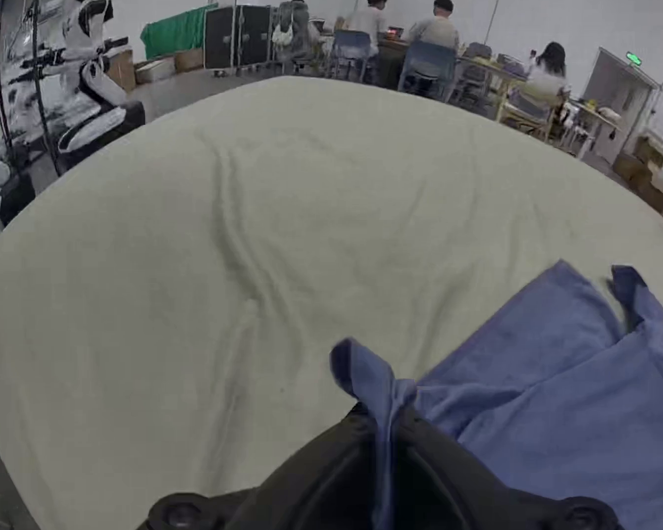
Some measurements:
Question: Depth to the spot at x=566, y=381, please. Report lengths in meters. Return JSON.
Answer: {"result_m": 0.154}

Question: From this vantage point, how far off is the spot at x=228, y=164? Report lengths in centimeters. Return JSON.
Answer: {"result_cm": 45.4}

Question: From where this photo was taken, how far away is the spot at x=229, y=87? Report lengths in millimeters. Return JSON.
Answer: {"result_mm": 3362}

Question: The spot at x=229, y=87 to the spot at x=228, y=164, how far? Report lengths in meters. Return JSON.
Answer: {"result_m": 3.954}

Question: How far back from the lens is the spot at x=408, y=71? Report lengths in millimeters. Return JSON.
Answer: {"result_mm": 2260}

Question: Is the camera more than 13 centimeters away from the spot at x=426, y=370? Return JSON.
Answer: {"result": true}

